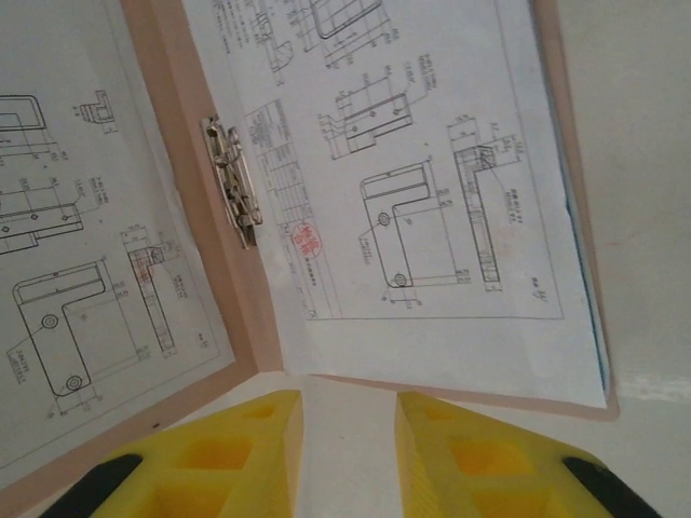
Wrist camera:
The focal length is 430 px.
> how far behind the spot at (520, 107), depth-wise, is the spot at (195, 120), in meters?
0.144 metres
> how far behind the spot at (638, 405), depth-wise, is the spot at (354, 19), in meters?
0.034 metres
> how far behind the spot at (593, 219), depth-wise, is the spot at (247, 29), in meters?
0.091 metres
